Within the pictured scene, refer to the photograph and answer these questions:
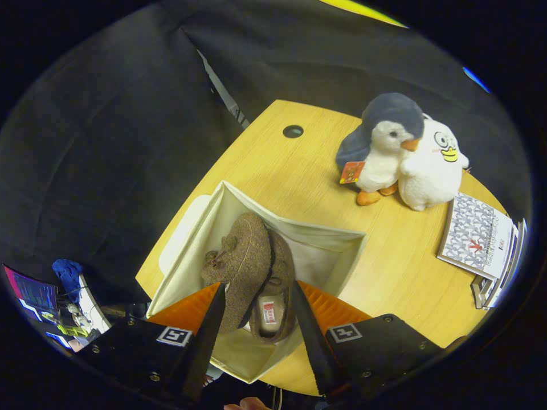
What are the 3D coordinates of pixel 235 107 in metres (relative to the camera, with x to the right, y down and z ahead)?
(-0.185, -0.574, 0.824)

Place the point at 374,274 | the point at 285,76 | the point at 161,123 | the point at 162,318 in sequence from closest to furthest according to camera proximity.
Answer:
the point at 162,318 → the point at 374,274 → the point at 285,76 → the point at 161,123

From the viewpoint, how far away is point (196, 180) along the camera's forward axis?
89.9 cm

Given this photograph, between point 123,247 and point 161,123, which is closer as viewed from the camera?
point 161,123

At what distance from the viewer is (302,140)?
46.3 cm

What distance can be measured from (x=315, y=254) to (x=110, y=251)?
3.080 feet

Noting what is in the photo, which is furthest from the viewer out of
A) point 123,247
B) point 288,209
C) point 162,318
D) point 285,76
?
point 123,247

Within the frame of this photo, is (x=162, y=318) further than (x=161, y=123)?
No

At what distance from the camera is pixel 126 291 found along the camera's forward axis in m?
0.79

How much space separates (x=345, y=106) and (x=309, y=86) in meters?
0.14

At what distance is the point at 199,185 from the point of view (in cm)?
48.7

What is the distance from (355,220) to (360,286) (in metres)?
0.15

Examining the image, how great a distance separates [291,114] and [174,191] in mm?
662

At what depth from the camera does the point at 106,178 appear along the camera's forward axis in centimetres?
49.5

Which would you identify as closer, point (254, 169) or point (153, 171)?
point (254, 169)

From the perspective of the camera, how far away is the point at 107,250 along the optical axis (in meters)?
0.62

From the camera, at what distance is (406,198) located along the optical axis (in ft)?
0.94

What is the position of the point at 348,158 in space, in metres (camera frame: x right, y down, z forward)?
(0.122, -0.087, 0.277)

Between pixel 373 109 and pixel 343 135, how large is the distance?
0.833 ft

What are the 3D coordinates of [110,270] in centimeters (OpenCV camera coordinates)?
(-86.2, 39.4, 65.4)

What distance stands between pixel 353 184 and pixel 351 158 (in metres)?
0.11

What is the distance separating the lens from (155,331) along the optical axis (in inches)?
2.12

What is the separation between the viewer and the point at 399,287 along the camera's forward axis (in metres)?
0.27
